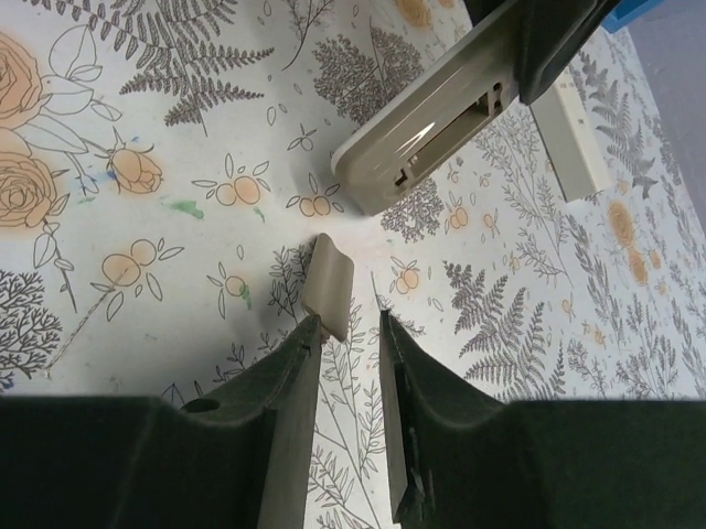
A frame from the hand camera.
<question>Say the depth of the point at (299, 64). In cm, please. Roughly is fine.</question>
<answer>about 22 cm</answer>
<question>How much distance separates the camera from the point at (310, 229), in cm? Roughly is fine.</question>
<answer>about 20 cm</answer>
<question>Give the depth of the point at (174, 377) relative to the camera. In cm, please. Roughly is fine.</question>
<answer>about 16 cm</answer>
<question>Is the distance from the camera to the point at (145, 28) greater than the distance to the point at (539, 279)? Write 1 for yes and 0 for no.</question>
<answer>0</answer>
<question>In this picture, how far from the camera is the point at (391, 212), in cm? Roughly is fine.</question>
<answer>about 23 cm</answer>
